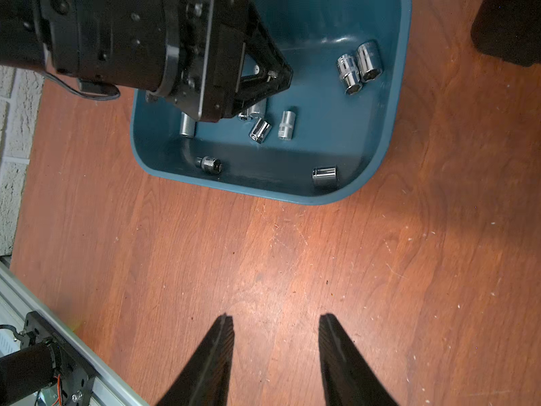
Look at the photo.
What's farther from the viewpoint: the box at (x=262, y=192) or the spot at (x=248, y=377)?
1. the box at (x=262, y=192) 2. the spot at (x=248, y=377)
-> 2
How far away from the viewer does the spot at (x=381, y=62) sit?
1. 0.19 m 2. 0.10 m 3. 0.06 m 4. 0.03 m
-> 1
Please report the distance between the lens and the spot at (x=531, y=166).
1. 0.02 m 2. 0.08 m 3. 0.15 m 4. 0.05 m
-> 3
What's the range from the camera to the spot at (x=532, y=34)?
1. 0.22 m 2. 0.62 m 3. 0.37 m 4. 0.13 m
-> 4
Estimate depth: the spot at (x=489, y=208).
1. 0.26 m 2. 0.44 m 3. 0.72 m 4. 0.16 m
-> 4
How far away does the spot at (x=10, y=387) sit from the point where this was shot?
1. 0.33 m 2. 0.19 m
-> 1
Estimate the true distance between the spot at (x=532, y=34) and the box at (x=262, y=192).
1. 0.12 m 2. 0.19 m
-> 2
